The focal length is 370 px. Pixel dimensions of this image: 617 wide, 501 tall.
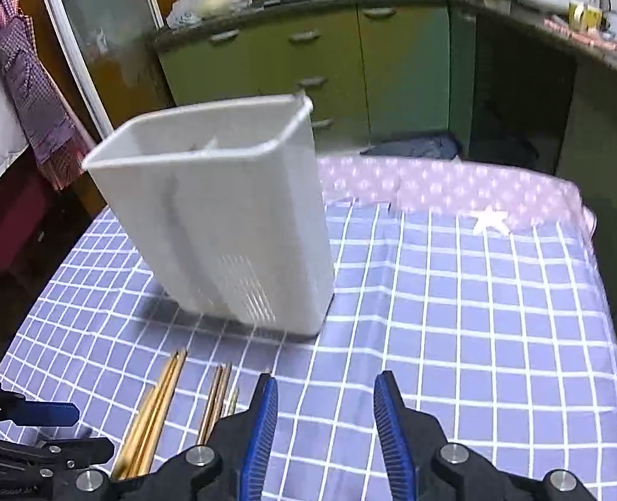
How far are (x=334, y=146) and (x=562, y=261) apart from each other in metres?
1.63

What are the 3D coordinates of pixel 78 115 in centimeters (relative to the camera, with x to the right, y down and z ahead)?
(-77.8, -48.6, 102.8)

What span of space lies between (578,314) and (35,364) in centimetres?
51.4

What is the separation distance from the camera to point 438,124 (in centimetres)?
170.2

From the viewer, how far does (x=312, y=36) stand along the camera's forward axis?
1392 millimetres

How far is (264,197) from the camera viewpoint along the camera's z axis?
177 mm

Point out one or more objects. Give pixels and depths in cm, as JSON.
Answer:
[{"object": "tall white plastic utensil caddy", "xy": [216, 212], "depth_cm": 19.6}]

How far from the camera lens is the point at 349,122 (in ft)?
5.61

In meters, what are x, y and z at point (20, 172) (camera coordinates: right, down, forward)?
(-1.066, -0.329, 1.052)

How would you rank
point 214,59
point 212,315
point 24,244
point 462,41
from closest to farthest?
point 212,315
point 24,244
point 462,41
point 214,59

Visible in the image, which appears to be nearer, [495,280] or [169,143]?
[169,143]

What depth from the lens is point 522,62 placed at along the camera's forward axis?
0.85m

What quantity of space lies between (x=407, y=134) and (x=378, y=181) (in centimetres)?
151.4

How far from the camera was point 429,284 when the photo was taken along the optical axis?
0.937ft

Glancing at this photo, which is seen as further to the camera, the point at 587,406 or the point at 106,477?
the point at 587,406

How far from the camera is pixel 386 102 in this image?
1627 millimetres

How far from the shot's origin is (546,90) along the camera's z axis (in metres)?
0.78

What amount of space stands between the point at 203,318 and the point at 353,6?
1.49 meters
